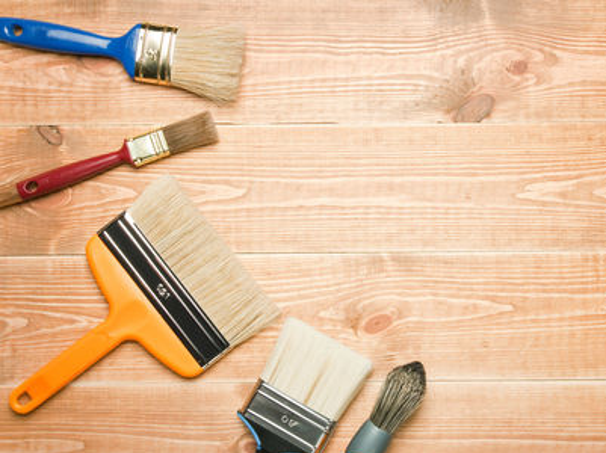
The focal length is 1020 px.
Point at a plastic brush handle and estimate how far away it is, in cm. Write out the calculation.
Location: (108, 334)
Edge pixels: (11, 408), (148, 302)
Span in pixels = sqrt((148 - 11)**2 + (408 - 302)**2) = 173 px
Real span ~ 14.5 cm
Depth = focal length * real span / span in pixels = 1020 * 14.5 / 173 = 85.5 cm
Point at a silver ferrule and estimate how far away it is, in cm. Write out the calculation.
Location: (287, 422)
Edge pixels: (250, 400), (325, 443)
Span in pixels = sqrt((325 - 250)**2 + (443 - 400)**2) = 86 px
Real span ~ 7.1 cm
Depth = focal length * real span / span in pixels = 1020 * 7.1 / 86 = 84.2 cm
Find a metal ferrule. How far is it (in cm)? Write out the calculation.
Location: (163, 290)
Edge pixels: (111, 222), (216, 358)
Span in pixels = sqrt((216 - 111)**2 + (358 - 222)**2) = 172 px
Real span ~ 14.4 cm
Depth = focal length * real span / span in pixels = 1020 * 14.4 / 172 = 85.4 cm
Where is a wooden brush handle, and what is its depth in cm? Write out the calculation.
Location: (68, 174)
Edge pixels: (0, 198), (127, 153)
Span in pixels = sqrt((127 - 0)**2 + (198 - 153)**2) = 135 px
Real span ~ 11.4 cm
Depth = focal length * real span / span in pixels = 1020 * 11.4 / 135 = 86.1 cm
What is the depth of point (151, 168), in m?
0.880
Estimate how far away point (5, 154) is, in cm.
88.1
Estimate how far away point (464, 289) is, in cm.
87.7
